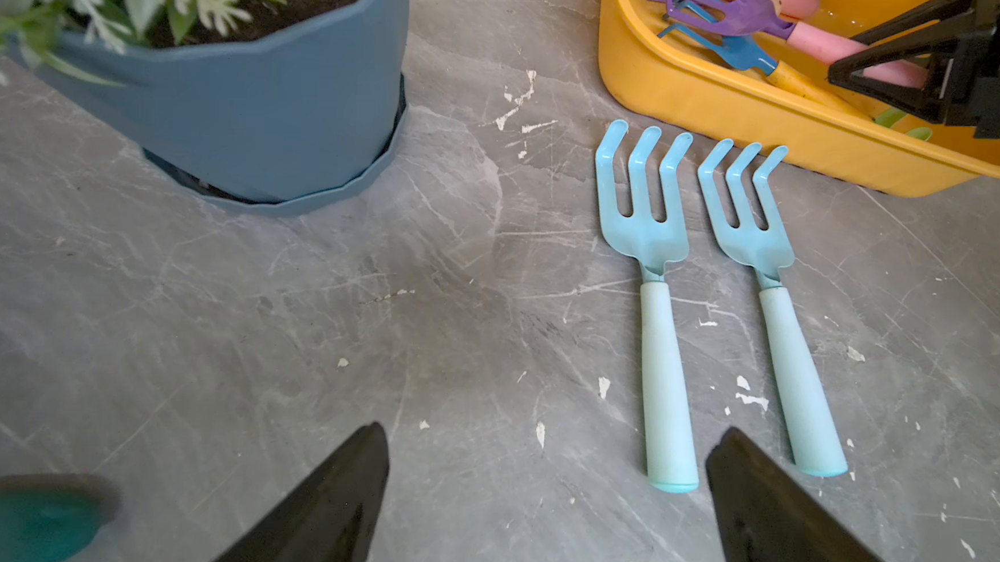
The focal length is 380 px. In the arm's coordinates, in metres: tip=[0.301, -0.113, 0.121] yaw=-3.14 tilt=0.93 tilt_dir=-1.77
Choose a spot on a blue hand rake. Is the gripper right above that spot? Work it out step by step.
Blue hand rake: pixel (648, 240)
Spot straight below the gripper: (482, 434)
Error right in the picture ≈ 0.103 m
Error up in the picture ≈ 0.109 m
Picture right, in the arm's axes = (cos(yaw), sin(yaw)) = (cos(-3.14), sin(-3.14)) = (-1.000, -0.002)
Picture up, in the arm's axes = (-sin(yaw), cos(yaw)) = (0.002, -1.000)
Move = error right × picture right + error up × picture up = 0.103 × (-1.000, -0.002) + 0.109 × (0.002, -1.000) = (-0.103, -0.109) m
Target = tip + move = (0.301, -0.113) + (-0.103, -0.109) = (0.198, -0.222) m
Distance to move = √((-0.103)² + (-0.109)²) = 0.150 m
Lined up (within 0.02 m)? 0.150 ≥ 0.02, so no
